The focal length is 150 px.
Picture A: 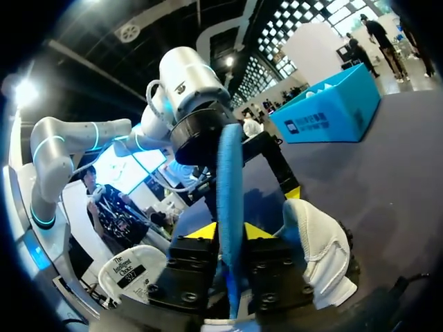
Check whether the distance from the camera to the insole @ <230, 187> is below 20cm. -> Yes.
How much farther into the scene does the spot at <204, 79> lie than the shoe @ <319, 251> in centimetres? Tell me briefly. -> Roughly 11.7cm farther from the camera.
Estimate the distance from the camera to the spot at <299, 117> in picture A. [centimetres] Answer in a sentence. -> Its depth is about 39.5cm.
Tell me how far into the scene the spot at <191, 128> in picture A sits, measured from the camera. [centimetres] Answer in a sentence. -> I'd estimate 12.5cm.
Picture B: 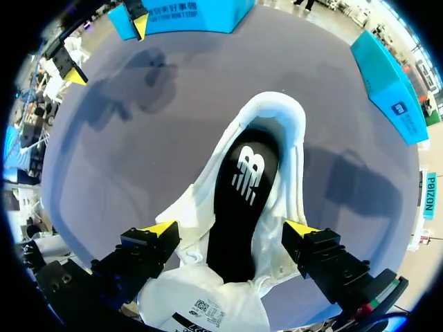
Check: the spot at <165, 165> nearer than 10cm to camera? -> No.
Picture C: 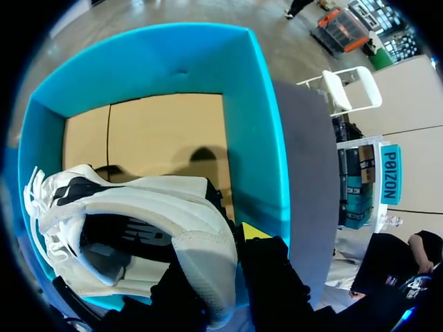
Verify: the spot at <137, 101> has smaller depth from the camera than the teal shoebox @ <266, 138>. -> No.
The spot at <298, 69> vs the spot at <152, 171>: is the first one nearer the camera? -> No.
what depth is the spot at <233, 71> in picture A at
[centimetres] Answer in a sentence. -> I'd say 676.3cm.
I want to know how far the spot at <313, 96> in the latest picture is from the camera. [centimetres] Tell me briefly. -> Looks like 31.3cm.
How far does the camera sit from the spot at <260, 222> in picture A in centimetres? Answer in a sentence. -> I'd say 29.6cm.
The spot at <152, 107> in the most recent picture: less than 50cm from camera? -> Yes.
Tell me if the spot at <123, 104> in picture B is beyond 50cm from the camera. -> No.
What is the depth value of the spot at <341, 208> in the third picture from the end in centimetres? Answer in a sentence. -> That's 17.2cm.
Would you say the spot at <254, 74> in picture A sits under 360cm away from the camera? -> No.
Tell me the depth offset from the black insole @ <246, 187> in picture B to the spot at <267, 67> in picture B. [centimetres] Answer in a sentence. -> My estimate is 6.4cm.
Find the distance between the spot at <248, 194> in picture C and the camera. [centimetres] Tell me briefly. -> Close to 17.3cm.
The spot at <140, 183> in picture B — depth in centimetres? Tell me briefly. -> Estimated at 18.9cm.
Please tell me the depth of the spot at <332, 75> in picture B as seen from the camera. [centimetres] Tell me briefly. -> Close to 22.7cm.
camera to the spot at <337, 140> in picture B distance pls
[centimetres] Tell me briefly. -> Roughly 21.0cm from the viewpoint.
